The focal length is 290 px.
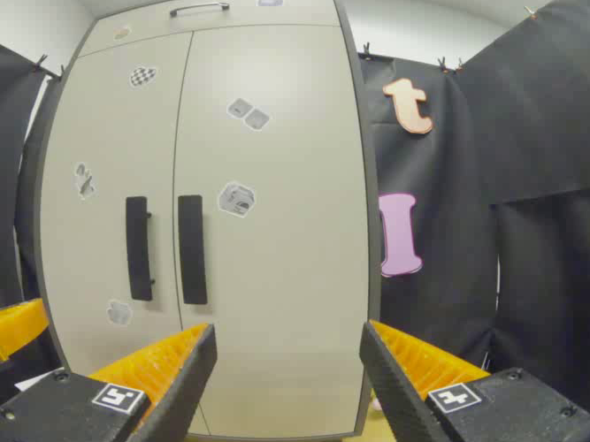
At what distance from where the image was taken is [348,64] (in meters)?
0.368

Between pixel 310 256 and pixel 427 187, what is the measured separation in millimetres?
764

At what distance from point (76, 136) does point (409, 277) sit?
3.346ft

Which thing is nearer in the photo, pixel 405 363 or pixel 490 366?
pixel 405 363

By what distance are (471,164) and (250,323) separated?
104.4 cm

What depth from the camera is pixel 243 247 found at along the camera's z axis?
13.75 inches

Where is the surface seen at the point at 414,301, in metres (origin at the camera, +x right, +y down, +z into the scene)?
(0.427, 0.323, 0.916)

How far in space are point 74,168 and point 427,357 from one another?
0.486 m

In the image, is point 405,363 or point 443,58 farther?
point 443,58

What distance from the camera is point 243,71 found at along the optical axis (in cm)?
36.0

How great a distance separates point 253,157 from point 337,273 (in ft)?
0.653

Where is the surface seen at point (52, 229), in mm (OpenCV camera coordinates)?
(-374, 16, 323)

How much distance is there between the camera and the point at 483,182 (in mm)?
947

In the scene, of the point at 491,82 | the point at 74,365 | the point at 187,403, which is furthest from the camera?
the point at 491,82

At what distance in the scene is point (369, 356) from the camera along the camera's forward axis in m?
0.130

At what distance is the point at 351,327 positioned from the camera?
352 millimetres

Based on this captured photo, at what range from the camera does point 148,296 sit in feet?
1.019

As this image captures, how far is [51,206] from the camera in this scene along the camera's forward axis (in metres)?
0.323

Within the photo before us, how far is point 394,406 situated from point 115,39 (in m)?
0.658

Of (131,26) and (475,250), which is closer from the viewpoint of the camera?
(131,26)

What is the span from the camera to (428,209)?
3.057ft

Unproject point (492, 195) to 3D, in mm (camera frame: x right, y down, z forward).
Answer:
(783, -110, 930)

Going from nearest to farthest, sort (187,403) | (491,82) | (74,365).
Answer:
1. (187,403)
2. (74,365)
3. (491,82)
